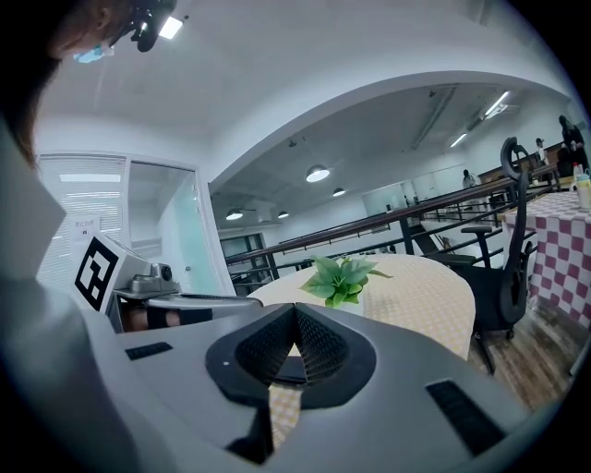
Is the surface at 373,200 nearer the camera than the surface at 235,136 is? Nope.
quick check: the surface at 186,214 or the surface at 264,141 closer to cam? The surface at 264,141.
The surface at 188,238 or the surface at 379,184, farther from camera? The surface at 379,184.
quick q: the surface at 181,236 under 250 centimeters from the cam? Yep.
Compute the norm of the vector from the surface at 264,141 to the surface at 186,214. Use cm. About 140 centimeters.
